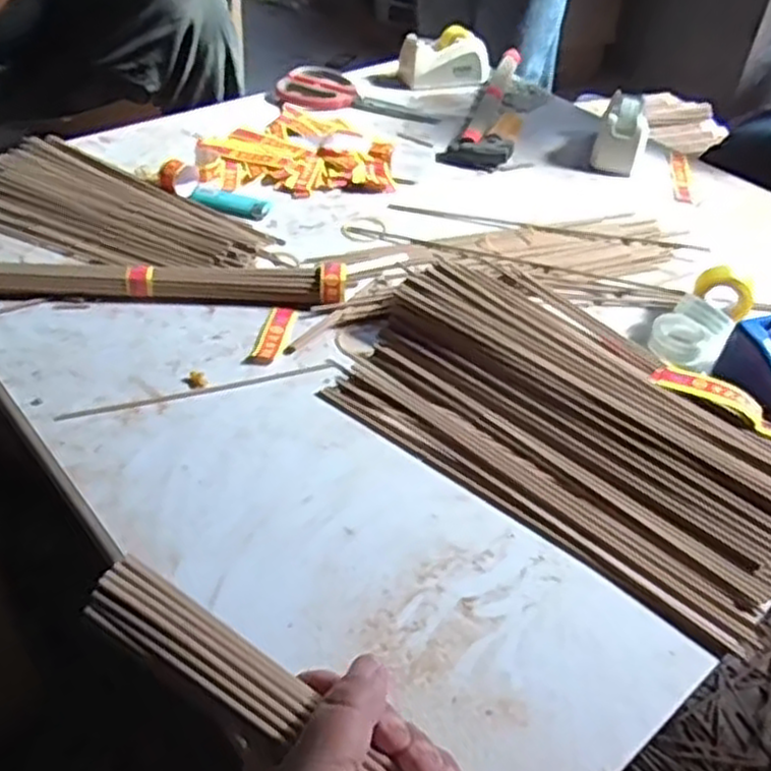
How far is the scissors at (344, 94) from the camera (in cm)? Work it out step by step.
Edge pixels: (274, 97), (440, 119)
Real span across the view ≈ 21.2 cm
Apparent span = √((440 − 274)² + (119 − 97)²) = 167 px
Focal length ≈ 770 px
Distance = focal length × real span / apparent span = 770 × 21.2 / 167 = 97.7 cm
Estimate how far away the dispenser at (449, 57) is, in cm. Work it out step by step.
Edge pixels: (398, 59), (489, 59)
Real span across the view ≈ 12.1 cm
Apparent span = 489 − 398 = 91 px
Distance = focal length × real span / apparent span = 770 × 12.1 / 91 = 102.4 cm
